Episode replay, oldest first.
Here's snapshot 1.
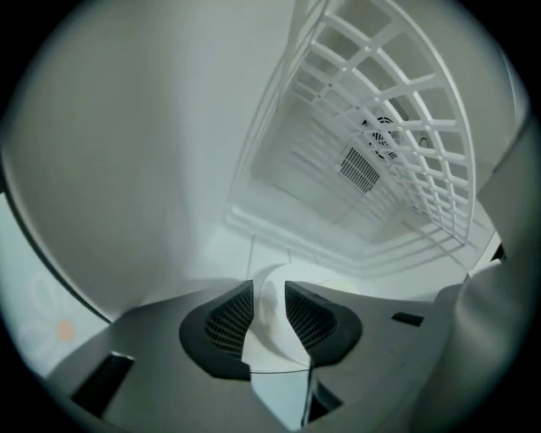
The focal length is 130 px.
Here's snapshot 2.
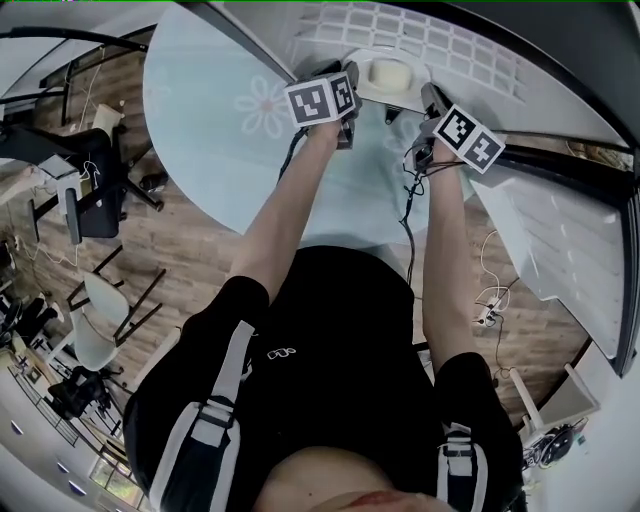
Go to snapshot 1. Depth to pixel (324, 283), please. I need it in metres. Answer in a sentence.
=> The depth of pixel (324, 283) is 0.174 m.
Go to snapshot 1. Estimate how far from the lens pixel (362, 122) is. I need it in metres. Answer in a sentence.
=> Along the camera's viewing axis, pixel (362, 122) is 0.152 m out.
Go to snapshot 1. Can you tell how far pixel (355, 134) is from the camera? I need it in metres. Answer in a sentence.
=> The photo places pixel (355, 134) at a depth of 0.163 m.
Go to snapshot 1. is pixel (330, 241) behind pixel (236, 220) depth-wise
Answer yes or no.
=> yes
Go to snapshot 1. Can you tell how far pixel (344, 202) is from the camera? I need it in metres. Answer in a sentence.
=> The distance between the camera and pixel (344, 202) comes out to 0.220 m.
